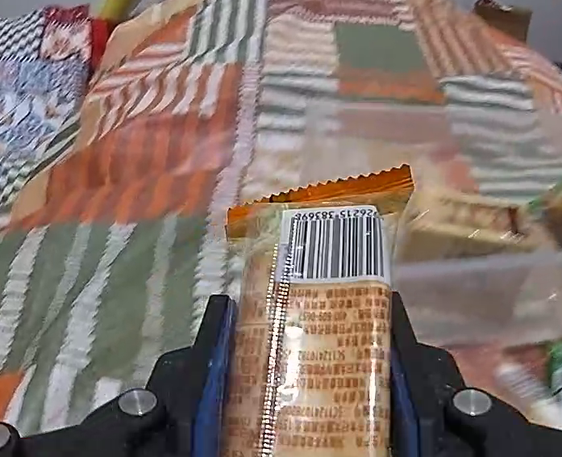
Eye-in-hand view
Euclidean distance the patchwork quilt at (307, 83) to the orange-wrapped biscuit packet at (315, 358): 42.8 cm
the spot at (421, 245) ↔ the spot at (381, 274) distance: 16.1 cm
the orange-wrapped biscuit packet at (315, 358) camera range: 9.5 cm
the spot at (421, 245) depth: 25.6 cm
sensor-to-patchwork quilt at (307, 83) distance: 48.7 cm
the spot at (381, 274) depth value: 10.4 cm
